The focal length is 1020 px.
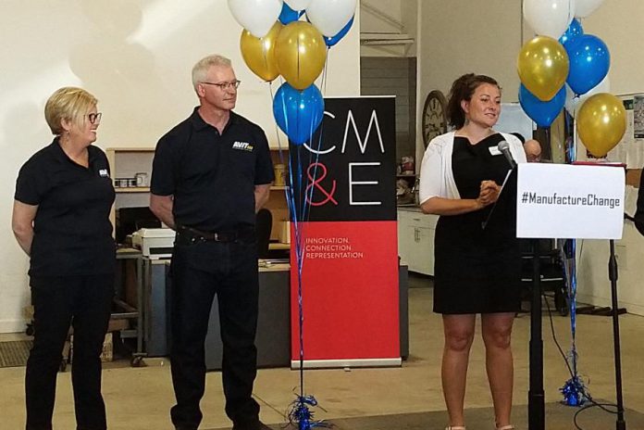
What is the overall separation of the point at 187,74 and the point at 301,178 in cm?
209

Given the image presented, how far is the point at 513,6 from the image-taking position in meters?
10.3

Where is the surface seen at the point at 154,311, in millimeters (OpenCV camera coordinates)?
(-1025, 594, 6254)

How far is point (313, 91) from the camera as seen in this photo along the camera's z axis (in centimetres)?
458

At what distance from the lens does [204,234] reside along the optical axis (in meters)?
4.14

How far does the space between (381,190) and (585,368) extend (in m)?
1.61

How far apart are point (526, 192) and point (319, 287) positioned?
8.72ft

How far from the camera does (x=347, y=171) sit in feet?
19.4

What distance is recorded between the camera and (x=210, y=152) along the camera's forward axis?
4.12 meters

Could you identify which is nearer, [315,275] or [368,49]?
[315,275]

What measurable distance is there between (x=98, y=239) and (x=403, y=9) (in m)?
9.36

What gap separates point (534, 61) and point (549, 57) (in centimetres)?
6

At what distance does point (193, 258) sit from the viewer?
4.13 m

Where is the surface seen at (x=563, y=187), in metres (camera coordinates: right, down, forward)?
(0.82, -0.09, 3.47)

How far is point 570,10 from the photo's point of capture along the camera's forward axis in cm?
459

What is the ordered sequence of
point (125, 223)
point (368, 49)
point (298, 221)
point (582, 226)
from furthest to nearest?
point (368, 49) > point (125, 223) > point (298, 221) > point (582, 226)

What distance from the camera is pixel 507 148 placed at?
3.50 meters

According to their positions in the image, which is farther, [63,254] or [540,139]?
[540,139]

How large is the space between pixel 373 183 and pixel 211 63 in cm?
197

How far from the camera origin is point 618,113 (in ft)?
15.4

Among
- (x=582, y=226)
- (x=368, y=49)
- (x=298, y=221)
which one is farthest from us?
(x=368, y=49)

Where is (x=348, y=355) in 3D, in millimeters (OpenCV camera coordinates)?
(155, 823, 5980)

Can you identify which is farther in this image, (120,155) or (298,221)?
(120,155)
